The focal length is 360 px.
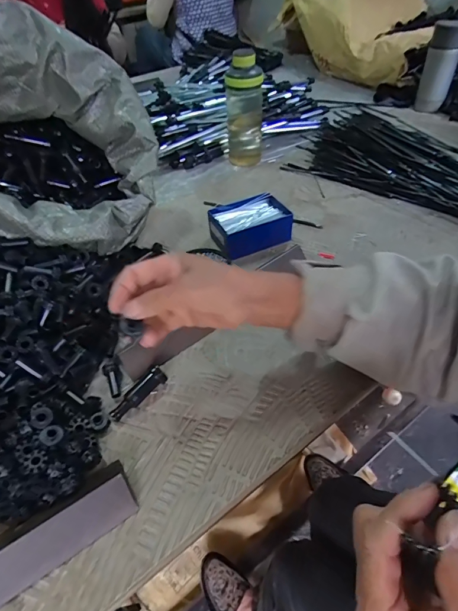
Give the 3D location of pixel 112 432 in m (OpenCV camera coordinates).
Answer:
(-0.116, 0.126, 0.361)

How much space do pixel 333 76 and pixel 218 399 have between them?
1.223 metres

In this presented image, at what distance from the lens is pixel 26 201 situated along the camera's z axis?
48.6 cm

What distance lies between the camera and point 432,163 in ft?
2.073

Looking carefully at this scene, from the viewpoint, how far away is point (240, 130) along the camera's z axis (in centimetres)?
73.9

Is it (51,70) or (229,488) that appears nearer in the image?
(229,488)

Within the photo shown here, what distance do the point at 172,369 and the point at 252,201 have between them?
1.009ft

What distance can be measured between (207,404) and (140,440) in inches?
2.91

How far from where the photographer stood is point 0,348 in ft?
1.235

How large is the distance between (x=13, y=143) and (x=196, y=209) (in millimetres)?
311

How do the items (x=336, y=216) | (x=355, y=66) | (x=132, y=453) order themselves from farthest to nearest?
(x=355, y=66) → (x=336, y=216) → (x=132, y=453)

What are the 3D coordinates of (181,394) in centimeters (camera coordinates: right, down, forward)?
(-5.0, 9.4, 38.6)

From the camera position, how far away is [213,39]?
138.7cm

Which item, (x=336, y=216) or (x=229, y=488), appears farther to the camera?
(x=336, y=216)

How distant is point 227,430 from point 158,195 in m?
0.495

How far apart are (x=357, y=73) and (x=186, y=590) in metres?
1.445

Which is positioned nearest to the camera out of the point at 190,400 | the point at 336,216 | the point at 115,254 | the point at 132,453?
the point at 132,453

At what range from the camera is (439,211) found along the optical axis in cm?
58.5

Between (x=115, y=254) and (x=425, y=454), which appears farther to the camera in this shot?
(x=425, y=454)

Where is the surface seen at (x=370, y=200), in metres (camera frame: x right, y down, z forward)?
(0.249, -0.184, 0.638)

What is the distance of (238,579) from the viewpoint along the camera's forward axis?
76.7 centimetres

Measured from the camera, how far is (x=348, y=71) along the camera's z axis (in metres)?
1.117

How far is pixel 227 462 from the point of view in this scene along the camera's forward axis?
1.088 ft
